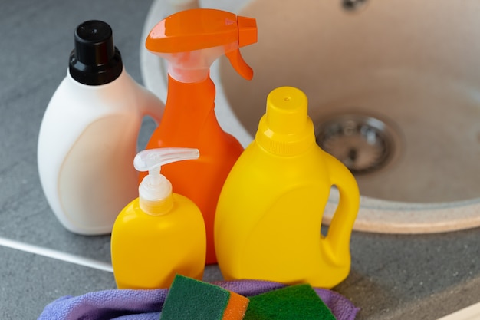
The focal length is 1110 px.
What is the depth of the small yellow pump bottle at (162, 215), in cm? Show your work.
Edges: (158, 148), (158, 288)
Physical size ≈ 13.6 cm
Apparent size = 288 - 148 = 140 px
Distance from the camera = focal length × physical size / apparent size = 1110 × 13.6 / 140 = 107.8 cm
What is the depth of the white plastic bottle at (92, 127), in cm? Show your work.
Edges: (111, 29), (53, 212)
Physical size ≈ 19.9 cm
Apparent size = √((111 - 53)² + (212 - 29)²) = 192 px
Distance from the camera = focal length × physical size / apparent size = 1110 × 19.9 / 192 = 115.0 cm
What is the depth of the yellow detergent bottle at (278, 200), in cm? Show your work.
Edges: (285, 86), (285, 282)
Physical size ≈ 19.4 cm
Apparent size = 282 - 86 = 196 px
Distance from the camera = focal length × physical size / apparent size = 1110 × 19.4 / 196 = 109.9 cm
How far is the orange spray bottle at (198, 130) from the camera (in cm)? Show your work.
Edges: (235, 14), (206, 263)
Physical size ≈ 24.6 cm
Apparent size = √((235 - 206)² + (263 - 14)²) = 251 px
Distance from the camera = focal length × physical size / apparent size = 1110 × 24.6 / 251 = 108.8 cm
